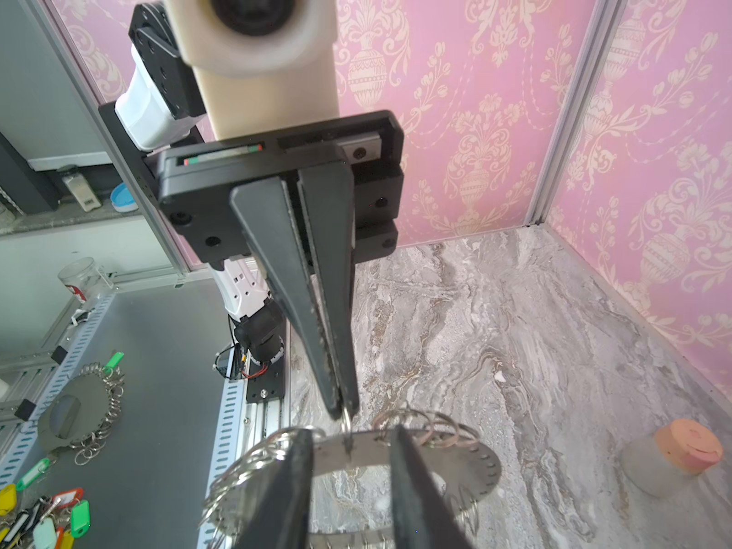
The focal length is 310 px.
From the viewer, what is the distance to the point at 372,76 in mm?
636

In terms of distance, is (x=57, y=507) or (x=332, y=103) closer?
(x=332, y=103)

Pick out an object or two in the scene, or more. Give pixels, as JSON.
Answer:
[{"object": "disc", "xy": [454, 461]}]

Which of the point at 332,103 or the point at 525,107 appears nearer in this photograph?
the point at 332,103

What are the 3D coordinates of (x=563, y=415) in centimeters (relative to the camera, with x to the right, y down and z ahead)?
(32.6, 21.9, 53.7)

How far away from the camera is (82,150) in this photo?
0.72 metres

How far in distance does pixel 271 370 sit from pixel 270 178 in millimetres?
560

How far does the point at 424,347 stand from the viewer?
63.7 centimetres

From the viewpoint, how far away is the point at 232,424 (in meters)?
0.54

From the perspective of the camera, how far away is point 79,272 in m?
0.72

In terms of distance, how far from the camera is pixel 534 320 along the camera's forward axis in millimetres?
671

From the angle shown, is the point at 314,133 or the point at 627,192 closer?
the point at 314,133

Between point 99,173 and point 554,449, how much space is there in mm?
1146

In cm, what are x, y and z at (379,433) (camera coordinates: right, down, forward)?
(0.4, 4.9, 10.3)

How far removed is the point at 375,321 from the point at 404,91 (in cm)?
47.2

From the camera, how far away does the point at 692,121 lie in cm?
54.3

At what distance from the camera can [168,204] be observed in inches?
4.16

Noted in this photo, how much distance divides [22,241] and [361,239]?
109.9 cm
